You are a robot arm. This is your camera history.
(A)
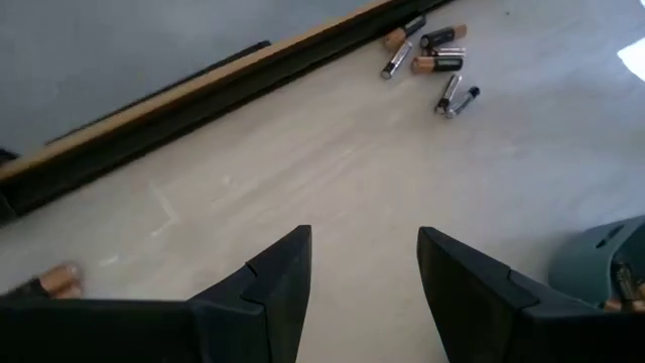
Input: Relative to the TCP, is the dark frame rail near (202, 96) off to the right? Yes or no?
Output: no
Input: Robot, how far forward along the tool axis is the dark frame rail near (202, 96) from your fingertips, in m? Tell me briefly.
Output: Estimated 0.161 metres.
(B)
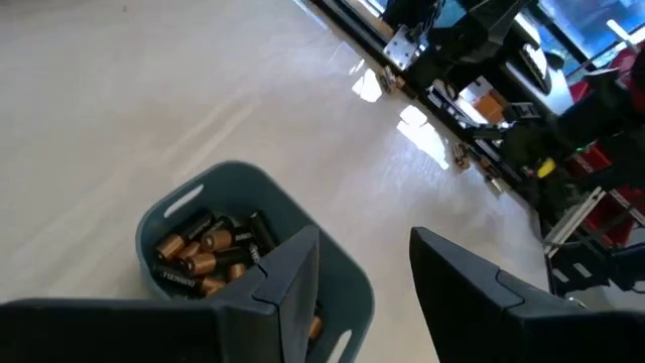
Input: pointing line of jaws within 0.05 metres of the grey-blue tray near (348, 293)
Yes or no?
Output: no
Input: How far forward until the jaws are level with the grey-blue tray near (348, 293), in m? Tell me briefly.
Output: Around 0.111 metres to go.
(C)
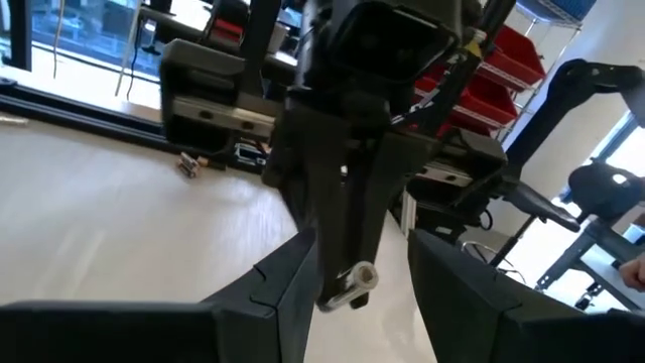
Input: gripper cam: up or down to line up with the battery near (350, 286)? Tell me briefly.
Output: Move down in the image.
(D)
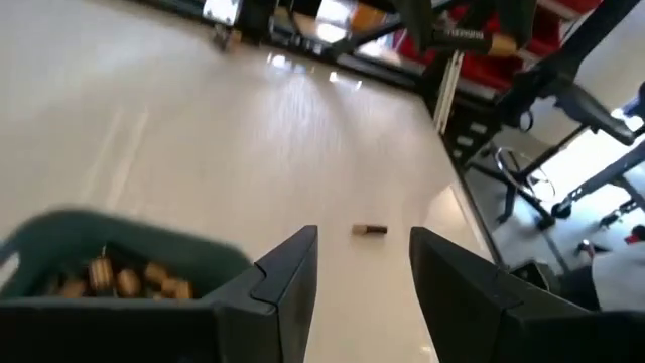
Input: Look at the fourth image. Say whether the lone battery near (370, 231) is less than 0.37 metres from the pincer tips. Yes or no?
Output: yes
